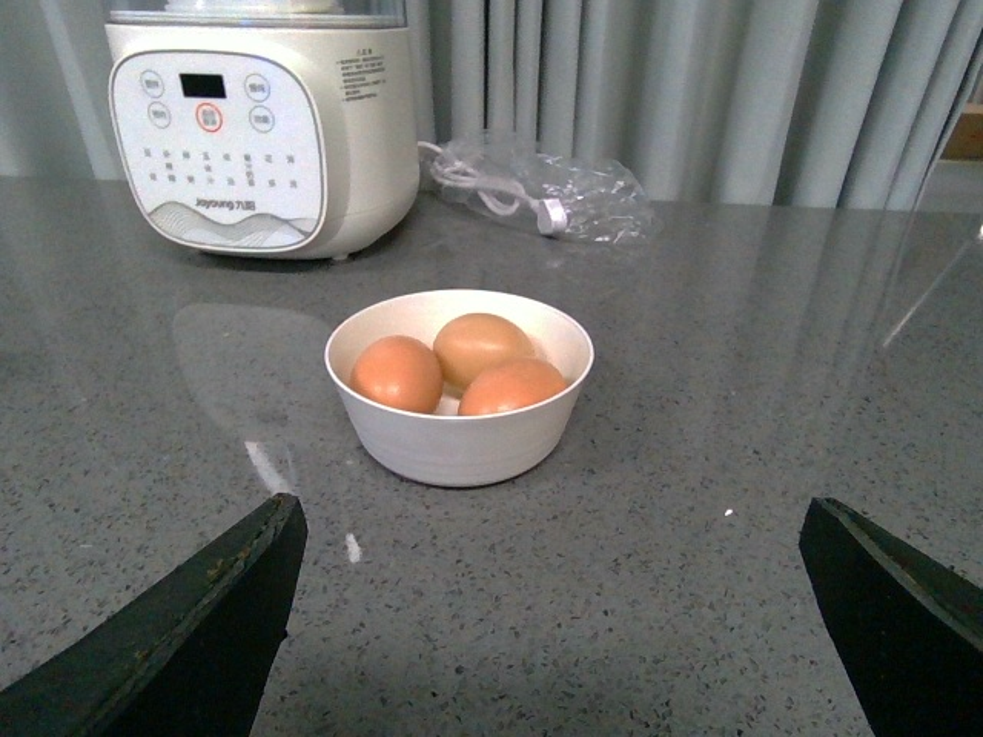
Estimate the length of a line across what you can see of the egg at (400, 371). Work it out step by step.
Actual size ≈ 4.0 cm
Edge pixels: (357, 357), (441, 385)
Size in pixels = √((441 - 357)² + (385 - 357)²) = 89 px
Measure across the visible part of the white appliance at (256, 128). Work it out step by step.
Actual size ≈ 21.7 cm
Edge pixels: (115, 128), (413, 128)
Size in pixels = 413 - 115 = 298 px
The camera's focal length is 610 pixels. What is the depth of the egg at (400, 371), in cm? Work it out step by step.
Depth = focal length × actual size / size in pixels = 610 × 4.0 / 89 = 27.4 cm
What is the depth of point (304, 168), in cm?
41.5
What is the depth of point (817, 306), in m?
0.44
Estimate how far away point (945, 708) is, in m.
0.07
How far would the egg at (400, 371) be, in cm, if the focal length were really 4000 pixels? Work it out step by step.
Depth = focal length × actual size / size in pixels = 4000 × 4.0 / 89 = 179.8 cm
